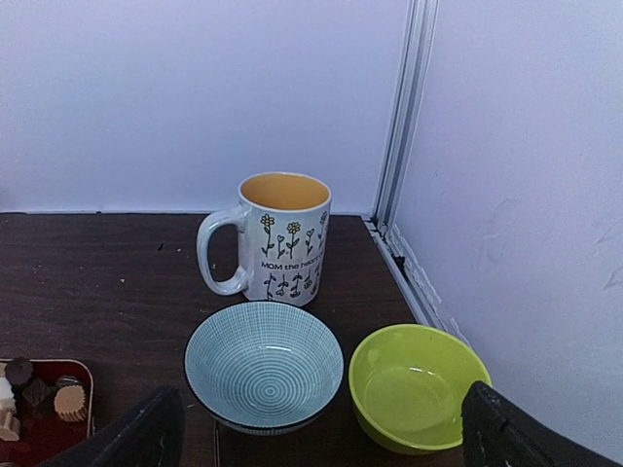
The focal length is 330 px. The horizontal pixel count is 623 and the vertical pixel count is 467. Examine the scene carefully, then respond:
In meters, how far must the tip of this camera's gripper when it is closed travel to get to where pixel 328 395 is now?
0.12

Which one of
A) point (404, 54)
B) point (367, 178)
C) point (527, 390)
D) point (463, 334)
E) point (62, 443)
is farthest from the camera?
point (367, 178)

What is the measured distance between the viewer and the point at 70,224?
0.41 metres

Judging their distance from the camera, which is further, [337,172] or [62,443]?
[337,172]

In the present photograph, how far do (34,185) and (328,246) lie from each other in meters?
0.52

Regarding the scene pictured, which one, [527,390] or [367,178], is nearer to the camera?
[527,390]

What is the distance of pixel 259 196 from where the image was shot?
32.3 centimetres

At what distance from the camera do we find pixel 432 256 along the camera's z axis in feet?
1.43

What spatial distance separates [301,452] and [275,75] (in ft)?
1.48

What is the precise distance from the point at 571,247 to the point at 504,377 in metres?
0.15

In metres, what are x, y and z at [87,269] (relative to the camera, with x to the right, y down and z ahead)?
(-0.283, 0.046, 0.339)

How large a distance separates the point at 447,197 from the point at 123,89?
0.48 m

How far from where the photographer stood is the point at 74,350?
0.24m

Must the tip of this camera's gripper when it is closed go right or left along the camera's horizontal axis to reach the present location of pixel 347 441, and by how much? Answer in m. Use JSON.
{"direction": "right", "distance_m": 0.022}

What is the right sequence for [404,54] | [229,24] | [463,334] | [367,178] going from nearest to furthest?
[463,334] → [229,24] → [404,54] → [367,178]

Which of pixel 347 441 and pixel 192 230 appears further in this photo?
pixel 192 230

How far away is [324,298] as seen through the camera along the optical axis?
1.169 ft

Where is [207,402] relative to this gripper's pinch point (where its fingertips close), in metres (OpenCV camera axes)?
(-0.072, 0.056, 0.094)

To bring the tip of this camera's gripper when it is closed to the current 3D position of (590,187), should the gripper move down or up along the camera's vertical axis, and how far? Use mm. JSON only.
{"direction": "up", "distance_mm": 89}

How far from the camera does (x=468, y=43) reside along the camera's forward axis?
1.099ft

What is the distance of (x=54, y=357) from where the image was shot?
0.23m

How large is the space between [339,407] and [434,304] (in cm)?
22.5

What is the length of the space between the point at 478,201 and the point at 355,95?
0.25 m

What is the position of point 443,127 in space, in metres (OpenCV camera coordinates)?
(0.173, -0.140, 0.411)

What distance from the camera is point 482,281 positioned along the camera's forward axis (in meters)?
0.33

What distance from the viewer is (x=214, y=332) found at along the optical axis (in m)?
0.24

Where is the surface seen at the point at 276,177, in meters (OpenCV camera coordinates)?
(-0.040, -0.055, 0.334)
